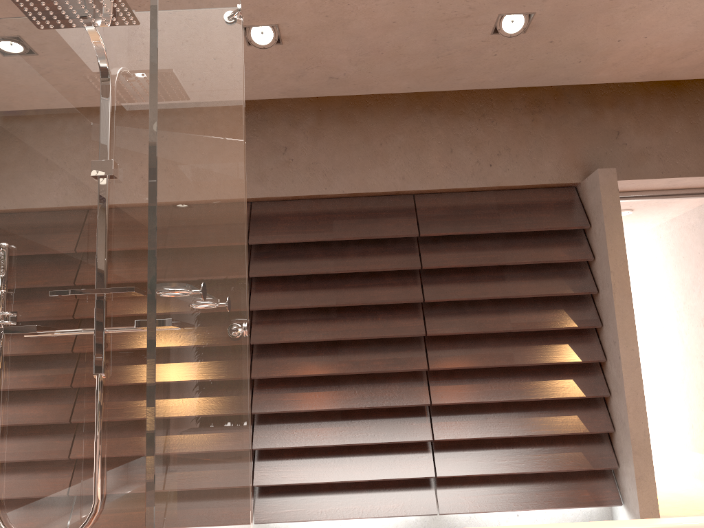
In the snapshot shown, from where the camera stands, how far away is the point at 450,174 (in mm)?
3625

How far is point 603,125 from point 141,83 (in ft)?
9.10

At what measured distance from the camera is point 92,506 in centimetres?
177

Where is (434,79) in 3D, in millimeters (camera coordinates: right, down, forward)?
(449, -1001, 3305)

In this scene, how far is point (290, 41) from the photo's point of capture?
2857 mm

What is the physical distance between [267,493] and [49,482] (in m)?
1.69

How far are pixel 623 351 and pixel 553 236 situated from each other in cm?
77

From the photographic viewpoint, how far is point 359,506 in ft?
10.7

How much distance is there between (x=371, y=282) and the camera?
3.51m

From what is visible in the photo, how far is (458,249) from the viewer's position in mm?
3525

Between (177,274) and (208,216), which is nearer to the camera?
(177,274)

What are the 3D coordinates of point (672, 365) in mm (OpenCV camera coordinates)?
(1950, 617, 3707)

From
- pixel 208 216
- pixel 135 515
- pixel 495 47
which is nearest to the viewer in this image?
pixel 208 216

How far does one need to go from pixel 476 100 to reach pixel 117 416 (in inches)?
110

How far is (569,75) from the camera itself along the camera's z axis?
131 inches

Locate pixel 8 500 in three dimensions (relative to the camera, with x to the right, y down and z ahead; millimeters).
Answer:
(-1012, 698, 1796)

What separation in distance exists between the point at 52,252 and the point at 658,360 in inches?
134

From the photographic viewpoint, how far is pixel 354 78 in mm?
3245

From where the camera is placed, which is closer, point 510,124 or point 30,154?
point 30,154

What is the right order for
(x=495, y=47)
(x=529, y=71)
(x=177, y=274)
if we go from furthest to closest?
(x=529, y=71), (x=495, y=47), (x=177, y=274)

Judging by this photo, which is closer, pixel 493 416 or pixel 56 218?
pixel 56 218

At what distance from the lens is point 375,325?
3.43 meters

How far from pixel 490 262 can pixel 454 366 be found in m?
0.62
